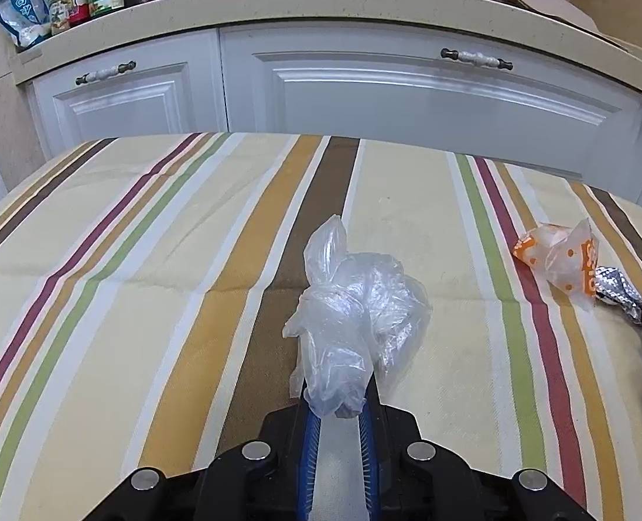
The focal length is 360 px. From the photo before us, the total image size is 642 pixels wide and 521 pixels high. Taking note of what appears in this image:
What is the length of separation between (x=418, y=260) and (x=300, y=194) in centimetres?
10.6

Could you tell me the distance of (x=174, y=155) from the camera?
34.1 centimetres

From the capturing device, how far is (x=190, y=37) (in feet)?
1.472

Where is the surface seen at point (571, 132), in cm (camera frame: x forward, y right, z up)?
(52.3, 45.6, 25.2)

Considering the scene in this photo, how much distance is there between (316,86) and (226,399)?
0.502 meters

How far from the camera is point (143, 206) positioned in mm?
267

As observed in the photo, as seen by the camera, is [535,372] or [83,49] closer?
[535,372]

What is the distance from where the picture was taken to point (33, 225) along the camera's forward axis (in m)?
0.260

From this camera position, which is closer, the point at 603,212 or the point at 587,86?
the point at 603,212

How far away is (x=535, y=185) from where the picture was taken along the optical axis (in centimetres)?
29.9

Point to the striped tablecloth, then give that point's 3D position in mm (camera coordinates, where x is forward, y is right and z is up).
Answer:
(105, 325), at (174, -121, -33)

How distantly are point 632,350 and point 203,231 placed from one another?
11.30 inches

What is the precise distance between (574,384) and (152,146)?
0.435m

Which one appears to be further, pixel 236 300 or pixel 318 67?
pixel 318 67

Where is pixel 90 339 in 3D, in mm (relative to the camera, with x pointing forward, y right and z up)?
(166, -127, -40)

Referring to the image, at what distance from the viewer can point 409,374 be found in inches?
5.99

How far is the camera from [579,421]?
0.125 meters

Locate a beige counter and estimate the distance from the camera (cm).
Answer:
(340,3), 41.5 cm

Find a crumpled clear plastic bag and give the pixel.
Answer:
[352,307]

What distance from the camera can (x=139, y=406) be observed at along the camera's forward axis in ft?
0.456
